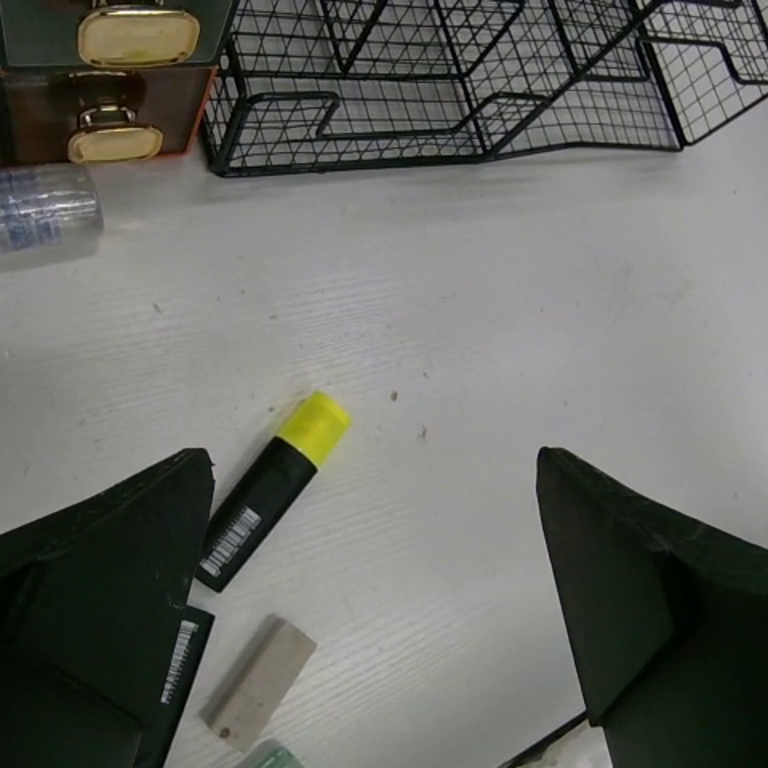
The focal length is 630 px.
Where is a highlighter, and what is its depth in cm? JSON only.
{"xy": [290, 460], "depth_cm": 29.8}
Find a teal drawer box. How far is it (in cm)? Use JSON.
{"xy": [45, 32], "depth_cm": 20.5}
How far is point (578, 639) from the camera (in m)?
0.117
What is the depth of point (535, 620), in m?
0.359
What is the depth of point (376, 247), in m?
0.365
